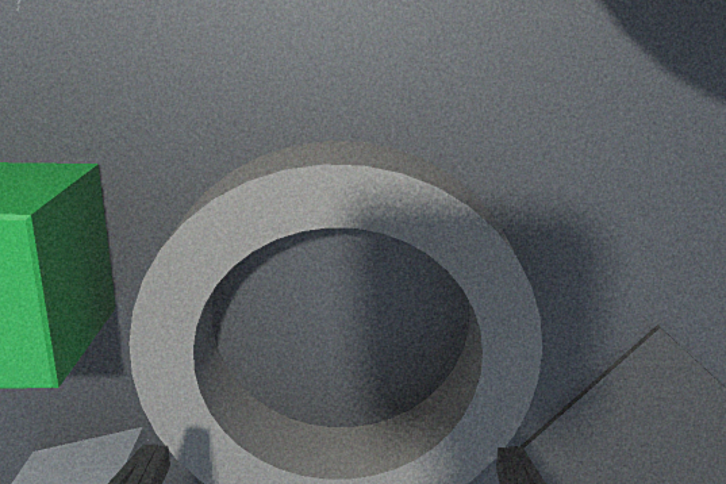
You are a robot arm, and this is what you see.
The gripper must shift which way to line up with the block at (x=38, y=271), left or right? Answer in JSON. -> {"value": "left"}
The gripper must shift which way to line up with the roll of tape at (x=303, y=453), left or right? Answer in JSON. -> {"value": "left"}
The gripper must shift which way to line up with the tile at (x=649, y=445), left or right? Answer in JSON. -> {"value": "right"}
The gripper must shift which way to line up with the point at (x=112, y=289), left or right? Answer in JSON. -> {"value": "left"}
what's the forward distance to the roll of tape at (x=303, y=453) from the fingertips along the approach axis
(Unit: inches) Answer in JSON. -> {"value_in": 1.6}
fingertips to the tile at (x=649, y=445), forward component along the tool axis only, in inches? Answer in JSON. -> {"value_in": 2.3}
